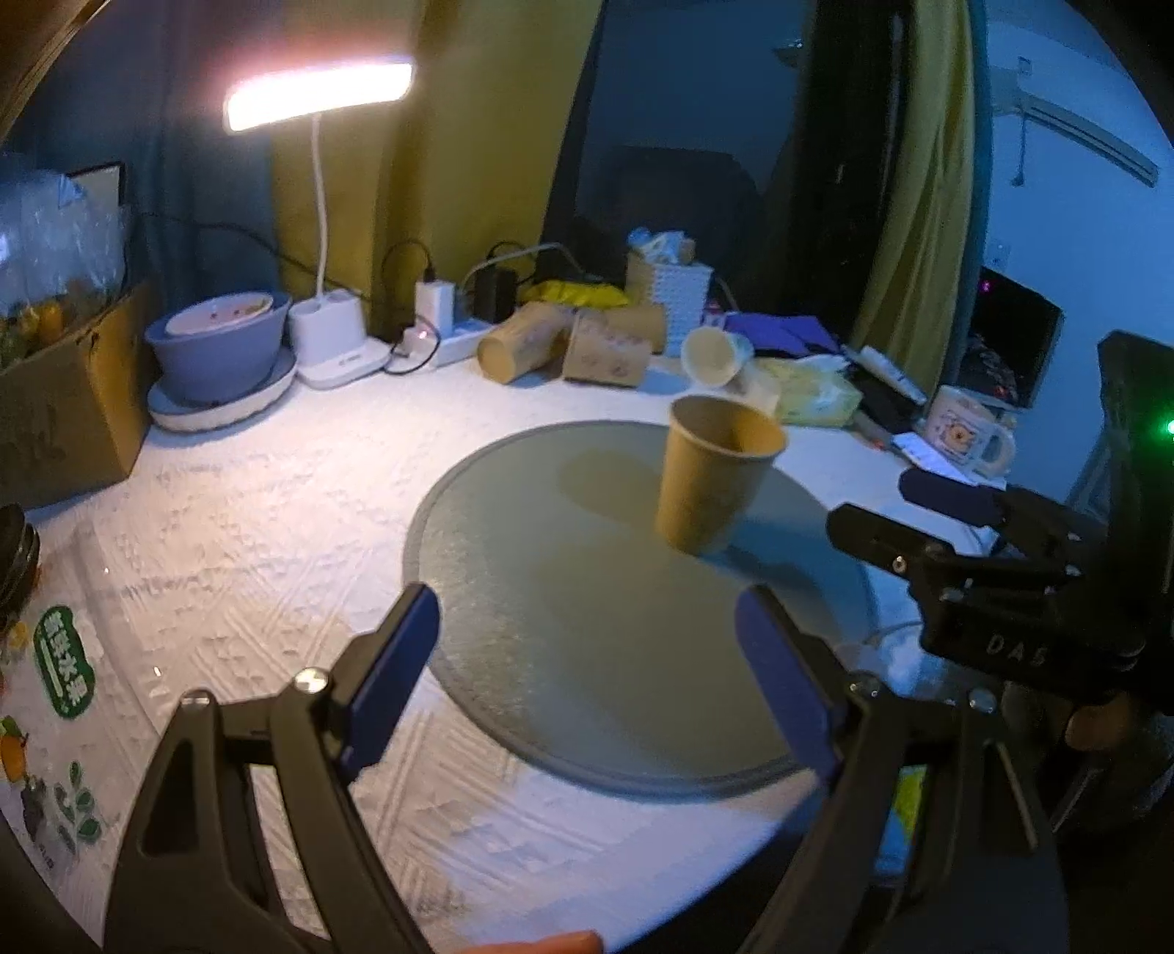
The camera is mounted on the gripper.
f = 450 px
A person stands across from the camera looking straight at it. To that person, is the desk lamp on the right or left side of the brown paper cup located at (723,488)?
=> right
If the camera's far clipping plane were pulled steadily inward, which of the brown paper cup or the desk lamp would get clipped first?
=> the desk lamp
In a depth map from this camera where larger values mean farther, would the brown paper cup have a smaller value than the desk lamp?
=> yes
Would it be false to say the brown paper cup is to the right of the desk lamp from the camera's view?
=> no
